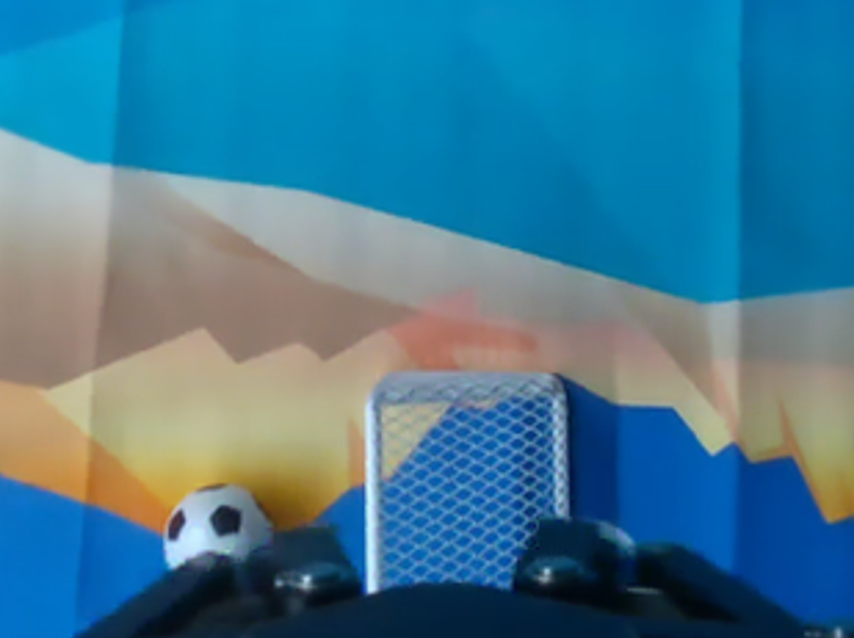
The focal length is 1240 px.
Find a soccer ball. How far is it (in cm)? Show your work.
Pixel: (219, 523)
Endpoints: (167, 530), (265, 517)
Apparent span = sqrt((265 - 167)^2 + (530 - 517)^2) = 99 px
Actual span: about 3.1 cm
Distance = focal length * actual span / apparent span = 1240 * 3.1 / 99 = 38.8 cm
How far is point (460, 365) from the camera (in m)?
0.42
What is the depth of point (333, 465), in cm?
42.1
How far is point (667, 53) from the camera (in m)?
0.43
